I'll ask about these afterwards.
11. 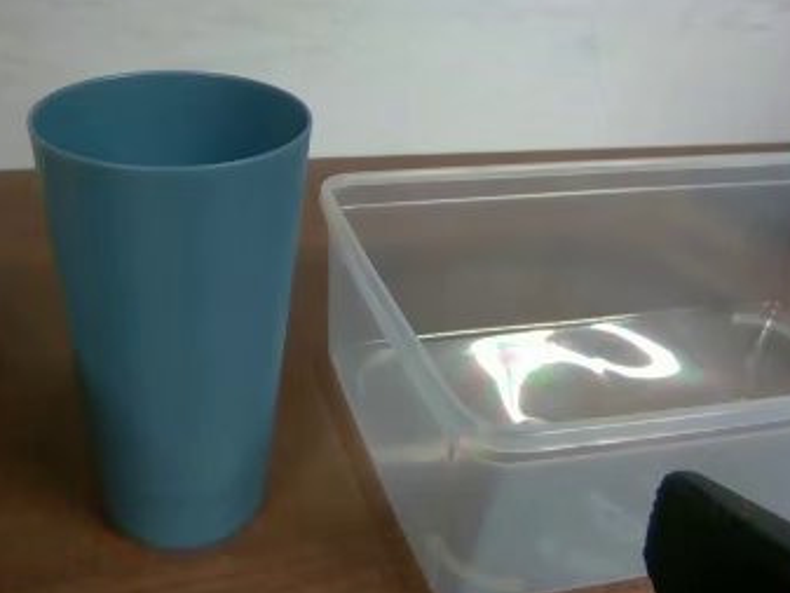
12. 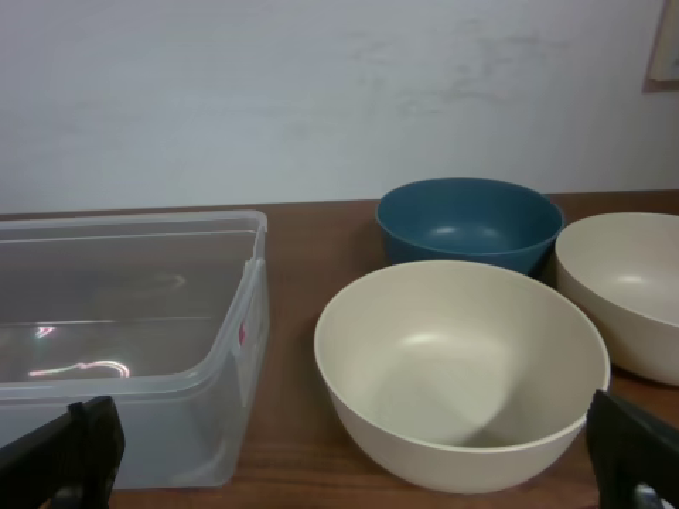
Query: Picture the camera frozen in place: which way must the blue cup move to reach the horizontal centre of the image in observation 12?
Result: Left.
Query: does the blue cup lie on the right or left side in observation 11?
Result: Left.
